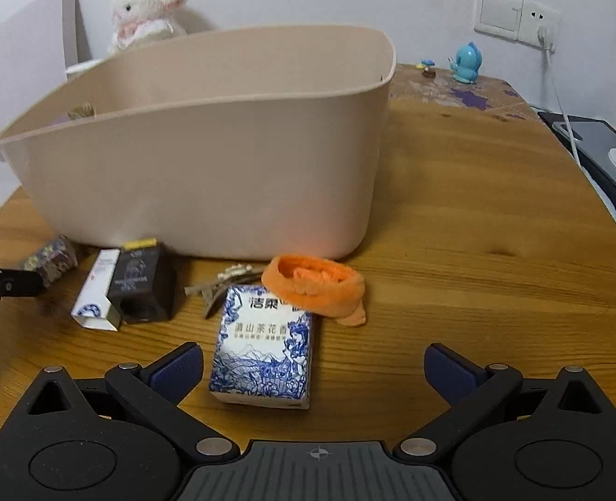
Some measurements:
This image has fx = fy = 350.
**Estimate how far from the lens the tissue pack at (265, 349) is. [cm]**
16.5 centimeters

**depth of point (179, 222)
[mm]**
201 millimeters

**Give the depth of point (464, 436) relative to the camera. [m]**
0.058 meters

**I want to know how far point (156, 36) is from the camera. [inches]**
17.9 inches

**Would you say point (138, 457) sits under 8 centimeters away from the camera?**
yes

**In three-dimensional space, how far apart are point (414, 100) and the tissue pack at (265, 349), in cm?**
39.9 centimeters

